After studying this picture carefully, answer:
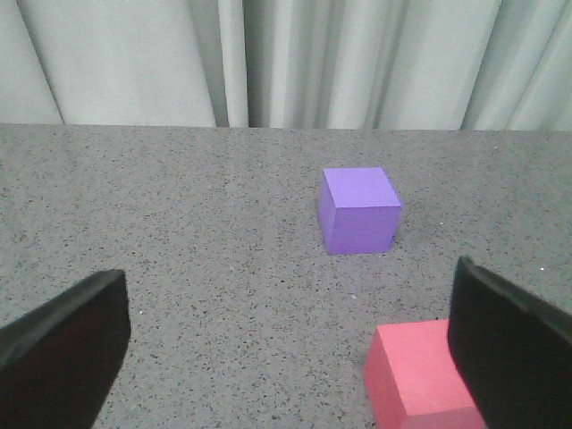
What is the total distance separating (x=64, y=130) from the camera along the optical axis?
563mm

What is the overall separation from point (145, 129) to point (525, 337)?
563mm

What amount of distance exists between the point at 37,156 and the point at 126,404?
1.110 feet

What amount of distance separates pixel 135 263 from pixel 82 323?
339mm

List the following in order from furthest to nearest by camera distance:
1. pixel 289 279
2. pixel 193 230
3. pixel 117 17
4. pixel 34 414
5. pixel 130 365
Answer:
pixel 117 17 > pixel 193 230 > pixel 289 279 > pixel 130 365 > pixel 34 414

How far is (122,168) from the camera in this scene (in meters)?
0.508

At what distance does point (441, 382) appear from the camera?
10.36 inches

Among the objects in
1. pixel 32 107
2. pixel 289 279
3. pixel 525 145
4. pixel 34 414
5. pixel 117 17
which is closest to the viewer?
pixel 34 414

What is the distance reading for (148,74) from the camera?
0.550 metres

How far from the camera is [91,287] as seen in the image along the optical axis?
0.083 m

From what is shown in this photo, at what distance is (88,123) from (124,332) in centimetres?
55.7

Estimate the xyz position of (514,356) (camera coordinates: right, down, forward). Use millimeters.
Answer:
(40, 28, 77)

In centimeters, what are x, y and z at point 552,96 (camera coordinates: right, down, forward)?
(37.5, -13.9, 62.3)

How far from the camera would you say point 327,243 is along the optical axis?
418 millimetres

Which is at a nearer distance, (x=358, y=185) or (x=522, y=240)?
(x=358, y=185)

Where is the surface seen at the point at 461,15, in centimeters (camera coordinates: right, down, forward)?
(21.3, -21.8, 53.9)

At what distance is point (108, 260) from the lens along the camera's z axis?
399 millimetres

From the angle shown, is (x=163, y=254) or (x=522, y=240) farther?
(x=522, y=240)

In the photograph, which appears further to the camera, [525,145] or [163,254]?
[525,145]

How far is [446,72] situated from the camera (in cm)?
58.3

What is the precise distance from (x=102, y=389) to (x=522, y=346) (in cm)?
7.6

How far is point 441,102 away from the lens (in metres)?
0.608

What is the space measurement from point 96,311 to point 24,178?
0.476 meters
